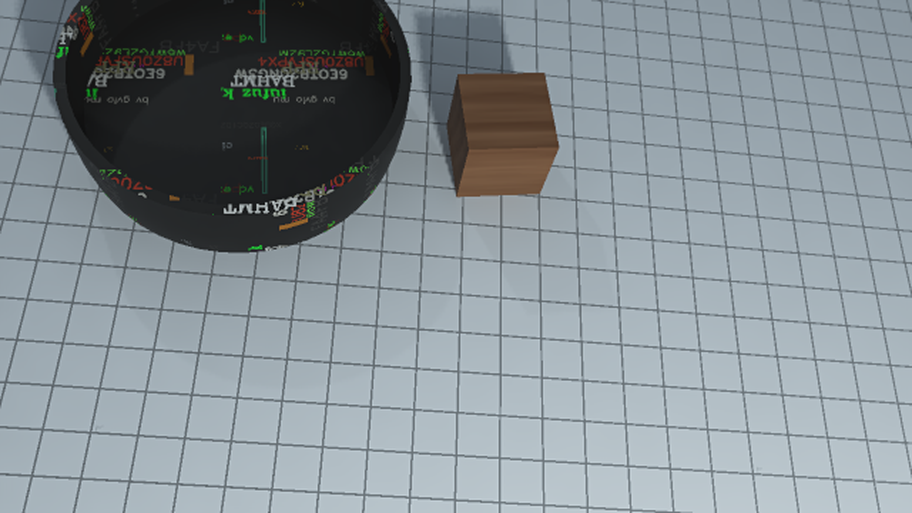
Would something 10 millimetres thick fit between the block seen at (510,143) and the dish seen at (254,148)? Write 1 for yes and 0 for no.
1
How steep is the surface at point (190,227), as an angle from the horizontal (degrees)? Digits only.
88
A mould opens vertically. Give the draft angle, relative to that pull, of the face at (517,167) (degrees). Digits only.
0
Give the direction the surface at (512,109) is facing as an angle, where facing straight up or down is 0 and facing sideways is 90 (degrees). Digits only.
0
